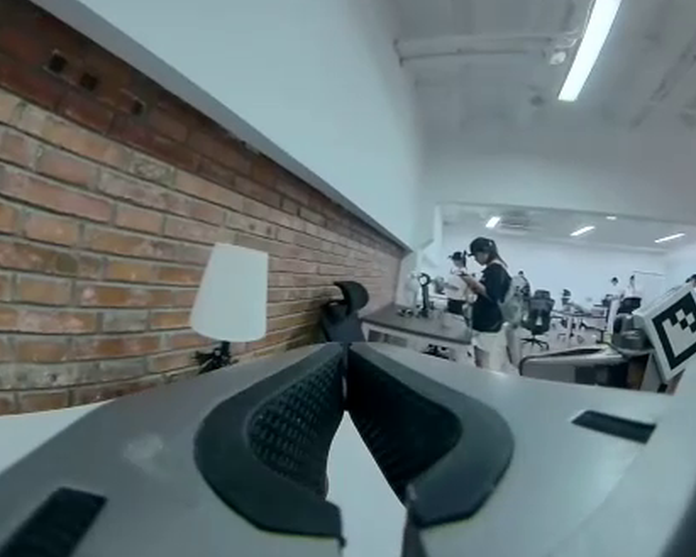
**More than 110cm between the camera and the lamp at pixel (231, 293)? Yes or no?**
No

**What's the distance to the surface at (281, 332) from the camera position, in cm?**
106.8cm

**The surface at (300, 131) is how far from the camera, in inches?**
27.5in

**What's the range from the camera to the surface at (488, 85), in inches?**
76.0in

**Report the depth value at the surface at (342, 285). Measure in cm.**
121.2cm

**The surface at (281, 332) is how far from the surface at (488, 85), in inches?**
113.2in

